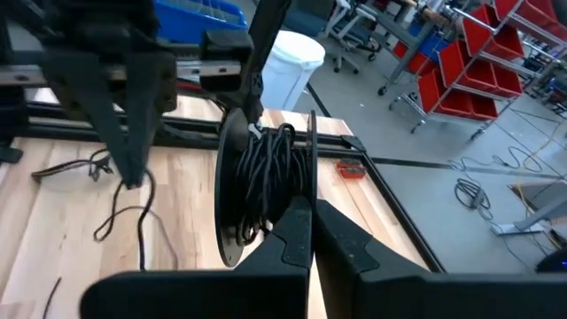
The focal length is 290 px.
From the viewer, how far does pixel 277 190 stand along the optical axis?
0.12 m

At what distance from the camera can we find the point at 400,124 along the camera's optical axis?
3.08 meters

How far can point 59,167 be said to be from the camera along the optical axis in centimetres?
43.4

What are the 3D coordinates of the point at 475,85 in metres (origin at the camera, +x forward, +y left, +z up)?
(2.835, -1.898, 0.752)

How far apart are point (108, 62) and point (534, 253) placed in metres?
3.05

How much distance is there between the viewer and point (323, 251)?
3.29 inches

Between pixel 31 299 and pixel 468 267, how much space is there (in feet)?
7.23

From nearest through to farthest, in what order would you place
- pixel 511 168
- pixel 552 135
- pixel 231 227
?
pixel 231 227 → pixel 511 168 → pixel 552 135

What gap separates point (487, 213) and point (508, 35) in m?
1.66

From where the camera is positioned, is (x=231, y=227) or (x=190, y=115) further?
(x=190, y=115)

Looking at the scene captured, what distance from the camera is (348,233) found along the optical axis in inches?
2.97

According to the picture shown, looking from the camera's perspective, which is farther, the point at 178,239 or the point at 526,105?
the point at 526,105

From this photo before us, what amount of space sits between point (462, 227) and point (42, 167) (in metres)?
2.48

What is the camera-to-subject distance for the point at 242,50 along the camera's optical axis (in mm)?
208

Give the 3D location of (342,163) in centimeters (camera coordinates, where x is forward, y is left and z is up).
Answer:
(72.5, -14.5, -0.6)

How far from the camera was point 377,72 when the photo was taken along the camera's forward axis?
13.474 feet

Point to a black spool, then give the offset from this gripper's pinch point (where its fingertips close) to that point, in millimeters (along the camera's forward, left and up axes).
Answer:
[236,191], offset (12, 31, 6)

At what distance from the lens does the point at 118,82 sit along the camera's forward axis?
0.19 metres
